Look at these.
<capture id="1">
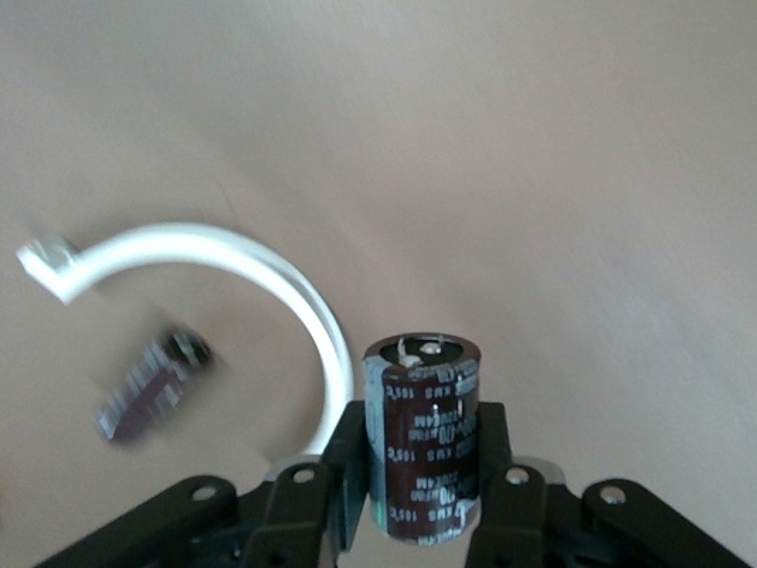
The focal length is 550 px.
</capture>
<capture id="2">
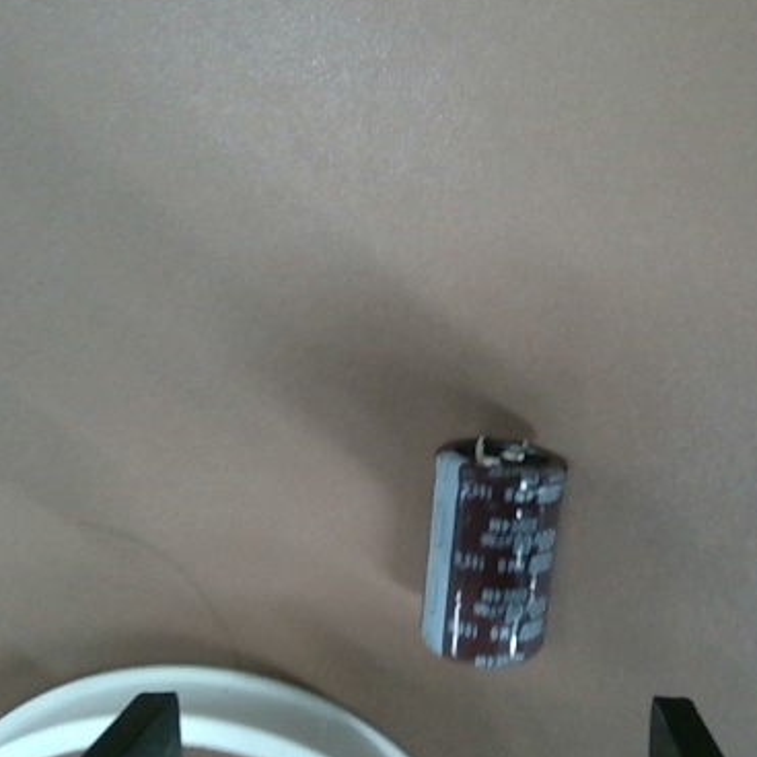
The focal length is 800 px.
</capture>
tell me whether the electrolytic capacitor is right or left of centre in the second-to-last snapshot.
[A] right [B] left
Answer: B
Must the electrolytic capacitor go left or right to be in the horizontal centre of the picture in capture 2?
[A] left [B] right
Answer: A
